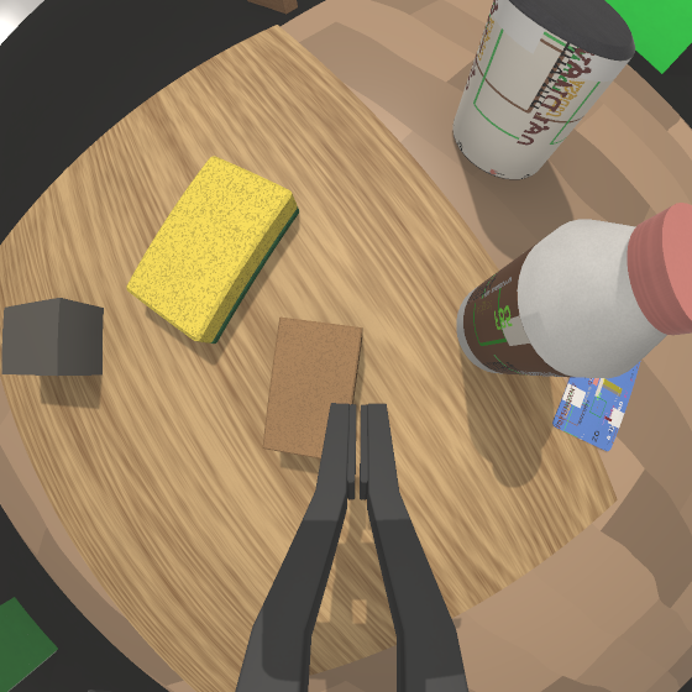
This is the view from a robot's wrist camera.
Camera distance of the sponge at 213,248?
17.5 cm.
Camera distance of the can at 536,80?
10.7 cm.
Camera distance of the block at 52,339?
16.1 cm.
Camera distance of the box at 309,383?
16.0 cm.
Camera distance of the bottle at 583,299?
7.9 cm.
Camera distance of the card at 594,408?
18.4 cm.
